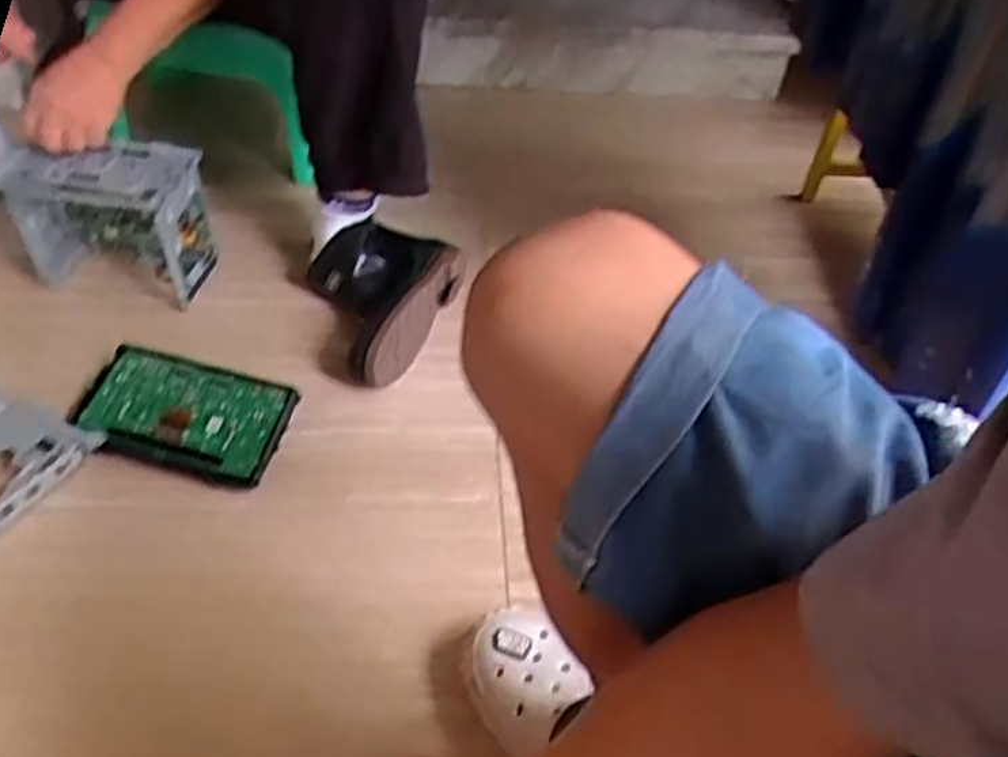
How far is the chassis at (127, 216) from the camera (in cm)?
97.5
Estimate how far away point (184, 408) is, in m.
0.87
